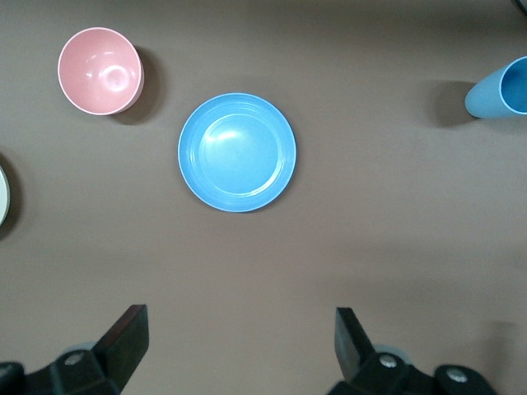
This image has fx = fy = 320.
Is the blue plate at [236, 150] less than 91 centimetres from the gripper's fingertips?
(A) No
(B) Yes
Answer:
(B) Yes
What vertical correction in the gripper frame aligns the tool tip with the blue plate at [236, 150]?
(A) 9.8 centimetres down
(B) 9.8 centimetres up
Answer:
(B) 9.8 centimetres up
